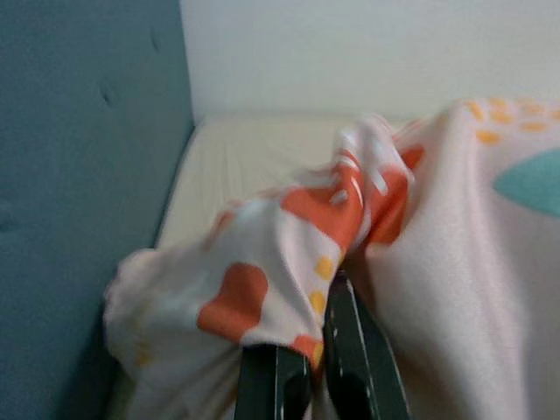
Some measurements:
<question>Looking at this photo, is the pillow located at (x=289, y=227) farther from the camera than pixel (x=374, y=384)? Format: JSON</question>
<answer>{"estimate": true}</answer>
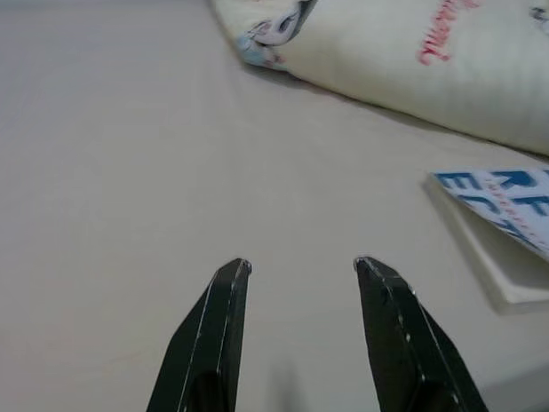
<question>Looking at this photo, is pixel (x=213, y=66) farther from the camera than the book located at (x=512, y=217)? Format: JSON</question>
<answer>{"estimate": true}</answer>
